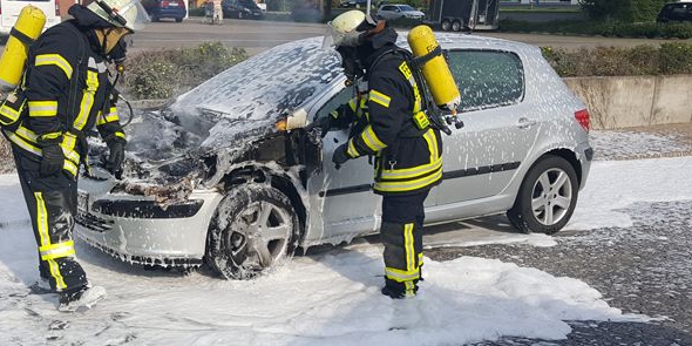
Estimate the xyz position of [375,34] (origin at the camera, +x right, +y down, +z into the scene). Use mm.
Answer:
(175, -815, 4831)

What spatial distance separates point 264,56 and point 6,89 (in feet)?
8.26

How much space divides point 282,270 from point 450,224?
2.22 m

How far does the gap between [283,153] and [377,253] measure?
1.25m

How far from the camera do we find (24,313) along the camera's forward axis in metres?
4.63

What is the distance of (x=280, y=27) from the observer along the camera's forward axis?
130 ft

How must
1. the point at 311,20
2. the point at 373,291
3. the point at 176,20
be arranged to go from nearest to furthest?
1. the point at 373,291
2. the point at 176,20
3. the point at 311,20

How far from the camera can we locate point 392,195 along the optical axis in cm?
490

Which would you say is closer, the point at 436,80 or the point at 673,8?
the point at 436,80

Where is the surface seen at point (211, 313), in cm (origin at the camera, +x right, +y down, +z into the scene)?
(-78, 81, 471)

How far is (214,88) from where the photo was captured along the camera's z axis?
642 cm

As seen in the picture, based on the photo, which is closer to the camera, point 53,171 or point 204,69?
point 53,171

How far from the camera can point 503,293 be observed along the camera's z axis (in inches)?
210

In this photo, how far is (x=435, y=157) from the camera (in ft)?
16.2

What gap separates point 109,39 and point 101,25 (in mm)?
111

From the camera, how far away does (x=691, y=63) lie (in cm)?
1353

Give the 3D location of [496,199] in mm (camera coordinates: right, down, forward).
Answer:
(1173, 210, 6440)

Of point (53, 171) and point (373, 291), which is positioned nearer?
point (53, 171)

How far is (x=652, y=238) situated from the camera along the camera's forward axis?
22.7 feet

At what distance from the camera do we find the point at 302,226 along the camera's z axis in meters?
5.51

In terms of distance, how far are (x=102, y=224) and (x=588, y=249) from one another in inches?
147

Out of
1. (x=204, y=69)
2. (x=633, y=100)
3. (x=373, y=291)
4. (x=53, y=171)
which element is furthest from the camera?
(x=633, y=100)

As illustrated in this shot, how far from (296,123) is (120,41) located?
1235mm
